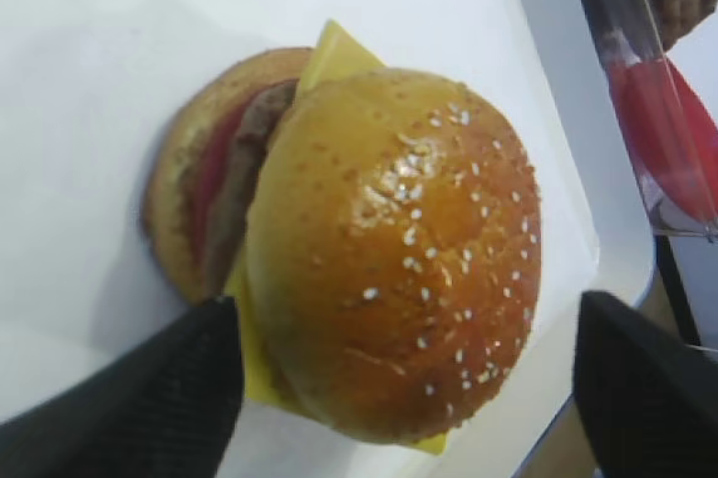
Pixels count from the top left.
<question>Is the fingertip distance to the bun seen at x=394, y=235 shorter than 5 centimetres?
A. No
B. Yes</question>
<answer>B</answer>
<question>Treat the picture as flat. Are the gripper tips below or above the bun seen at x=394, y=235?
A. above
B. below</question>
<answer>B</answer>
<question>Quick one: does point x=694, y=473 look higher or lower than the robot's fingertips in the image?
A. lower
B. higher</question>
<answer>A</answer>
